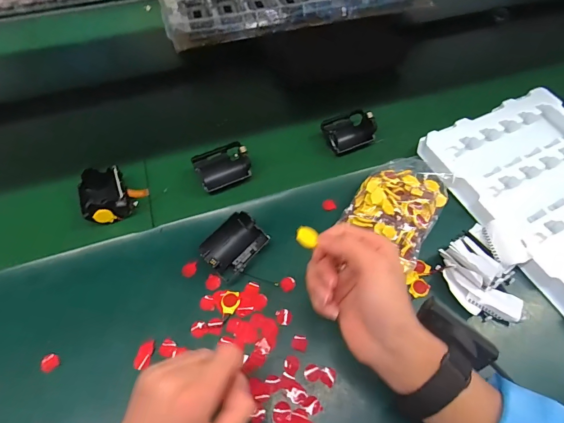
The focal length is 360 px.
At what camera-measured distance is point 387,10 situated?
0.695 metres

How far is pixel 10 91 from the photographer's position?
2.761 feet

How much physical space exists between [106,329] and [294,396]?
0.210 metres

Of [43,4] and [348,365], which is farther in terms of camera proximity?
[43,4]

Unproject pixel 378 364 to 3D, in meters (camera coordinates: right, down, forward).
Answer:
(0.079, 0.125, 0.287)

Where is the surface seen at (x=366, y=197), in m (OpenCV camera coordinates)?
(0.106, -0.017, 0.436)

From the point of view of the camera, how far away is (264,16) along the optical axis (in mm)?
649

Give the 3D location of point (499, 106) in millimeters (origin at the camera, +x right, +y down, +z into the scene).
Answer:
(333, -160, 523)

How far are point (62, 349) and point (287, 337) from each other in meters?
0.229

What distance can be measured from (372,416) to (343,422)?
0.028 meters

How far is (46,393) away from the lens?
0.362 metres

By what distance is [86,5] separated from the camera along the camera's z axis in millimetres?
819

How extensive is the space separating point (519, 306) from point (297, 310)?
0.242 metres

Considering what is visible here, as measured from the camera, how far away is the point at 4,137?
613 millimetres

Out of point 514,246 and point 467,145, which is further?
point 467,145

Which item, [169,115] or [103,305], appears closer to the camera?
[103,305]

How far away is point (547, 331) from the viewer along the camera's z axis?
36.2 cm

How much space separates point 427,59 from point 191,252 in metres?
0.573

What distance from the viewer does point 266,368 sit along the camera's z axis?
359mm

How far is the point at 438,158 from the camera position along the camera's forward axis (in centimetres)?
47.2

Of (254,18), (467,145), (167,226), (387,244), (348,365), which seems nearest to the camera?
(387,244)

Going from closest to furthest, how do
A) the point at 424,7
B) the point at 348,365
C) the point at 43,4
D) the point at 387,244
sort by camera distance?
the point at 387,244 < the point at 348,365 < the point at 424,7 < the point at 43,4

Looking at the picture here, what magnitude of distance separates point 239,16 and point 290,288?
50.7cm
